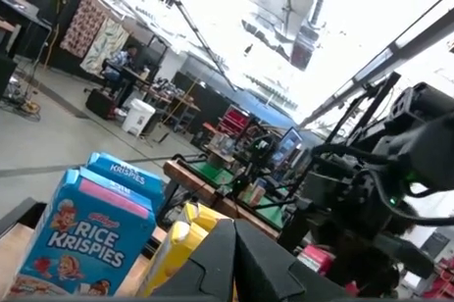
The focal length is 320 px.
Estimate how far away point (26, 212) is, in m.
0.33
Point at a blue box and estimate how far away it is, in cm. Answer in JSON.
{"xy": [94, 228], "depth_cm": 23.7}
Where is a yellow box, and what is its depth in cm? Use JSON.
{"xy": [186, 234], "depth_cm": 25.4}
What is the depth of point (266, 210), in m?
1.96
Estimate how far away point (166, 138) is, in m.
5.76
